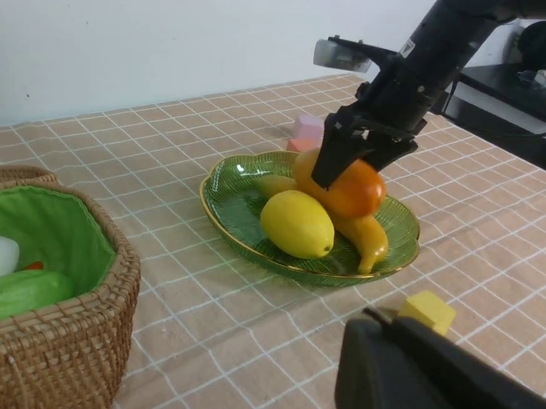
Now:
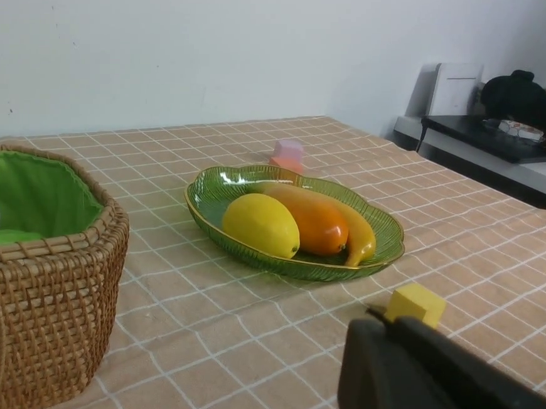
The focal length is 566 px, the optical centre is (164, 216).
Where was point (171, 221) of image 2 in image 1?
[187, 217]
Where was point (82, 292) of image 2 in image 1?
[97, 346]
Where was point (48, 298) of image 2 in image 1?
[65, 356]
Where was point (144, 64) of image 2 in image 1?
[161, 39]
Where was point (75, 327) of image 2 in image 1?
[92, 374]
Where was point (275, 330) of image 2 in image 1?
[286, 342]
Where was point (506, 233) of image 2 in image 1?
[528, 215]
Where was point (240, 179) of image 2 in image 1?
[257, 170]
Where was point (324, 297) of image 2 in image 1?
[336, 302]
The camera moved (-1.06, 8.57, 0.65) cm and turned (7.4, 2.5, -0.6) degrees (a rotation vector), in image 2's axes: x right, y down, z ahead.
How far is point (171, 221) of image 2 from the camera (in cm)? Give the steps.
In image 1: (187, 217)
Lens distortion: small
Corrected for the turn = (187, 217) rotated by (-7.4, -2.5, 0.6) degrees = (162, 291)
Disparity in y = 291 - 221 = 70 px
Pixels from centre = 291 - 216 = 75 px
Depth = (focal length * move down - pixels from centre * move ahead) / disparity = (566 * 8.57 - 75 * 0.65) / 70 = (4850.62 - 48.75) / 70 = 4801.87 / 70 = 68.6 cm
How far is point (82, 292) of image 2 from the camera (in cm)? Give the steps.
In image 1: (97, 346)
Lens distortion: small
Corrected for the turn = (97, 346) rotated by (-7.4, -2.5, 0.6) degrees = (67, 426)
Disparity in y = 426 - 292 = 134 px
Pixels from centre = 426 - 216 = 210 px
Depth = (focal length * move down - pixels from centre * move ahead) / disparity = (566 * 8.57 - 210 * 0.65) / 134 = (4850.62 - 136.5) / 134 = 4714.12 / 134 = 35.2 cm
